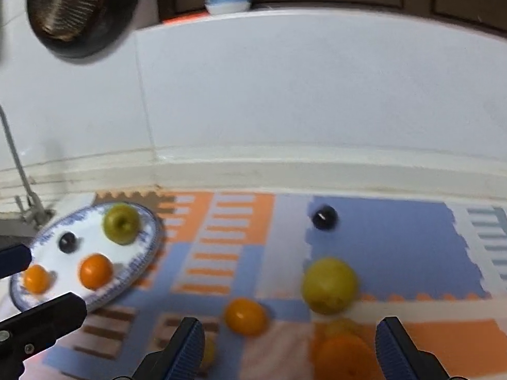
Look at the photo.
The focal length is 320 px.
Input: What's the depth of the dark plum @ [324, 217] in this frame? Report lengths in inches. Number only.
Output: 14.3
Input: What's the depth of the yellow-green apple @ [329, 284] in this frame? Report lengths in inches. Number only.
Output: 9.9
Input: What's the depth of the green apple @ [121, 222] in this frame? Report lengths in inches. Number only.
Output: 13.3
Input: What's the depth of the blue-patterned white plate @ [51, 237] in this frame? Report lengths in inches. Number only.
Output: 14.3
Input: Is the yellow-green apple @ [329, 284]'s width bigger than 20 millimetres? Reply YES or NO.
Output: YES.
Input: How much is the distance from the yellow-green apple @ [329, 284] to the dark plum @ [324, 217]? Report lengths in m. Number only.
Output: 0.126
